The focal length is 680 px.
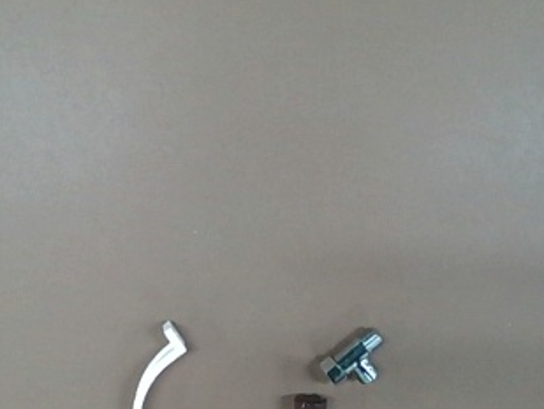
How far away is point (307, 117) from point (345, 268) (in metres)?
0.14

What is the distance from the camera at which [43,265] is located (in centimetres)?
58.5

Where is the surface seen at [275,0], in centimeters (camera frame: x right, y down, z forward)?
(0.2, -17.2, 60.0)

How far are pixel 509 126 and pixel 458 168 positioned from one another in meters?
0.06

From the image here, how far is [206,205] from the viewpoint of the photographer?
599mm

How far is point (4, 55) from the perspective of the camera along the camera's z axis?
22.66 inches

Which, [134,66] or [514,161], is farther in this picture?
[514,161]

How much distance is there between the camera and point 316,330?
24.16 inches

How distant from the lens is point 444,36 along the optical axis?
0.62m

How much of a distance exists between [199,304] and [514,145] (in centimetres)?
31.5

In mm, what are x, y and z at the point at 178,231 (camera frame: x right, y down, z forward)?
(-83, 25, 597)

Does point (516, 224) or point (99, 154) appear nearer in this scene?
point (99, 154)

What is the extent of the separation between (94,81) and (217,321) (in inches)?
9.20

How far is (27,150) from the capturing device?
580 millimetres

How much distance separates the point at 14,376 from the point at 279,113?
0.33m

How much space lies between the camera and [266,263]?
60.7 centimetres

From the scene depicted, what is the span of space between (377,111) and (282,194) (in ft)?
0.36

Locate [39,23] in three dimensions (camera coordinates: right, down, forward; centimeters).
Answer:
(-19.7, -15.2, 57.8)

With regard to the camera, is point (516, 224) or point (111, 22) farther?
point (516, 224)

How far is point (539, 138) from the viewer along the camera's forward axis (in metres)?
0.63

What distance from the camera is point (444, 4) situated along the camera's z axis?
61.7 centimetres
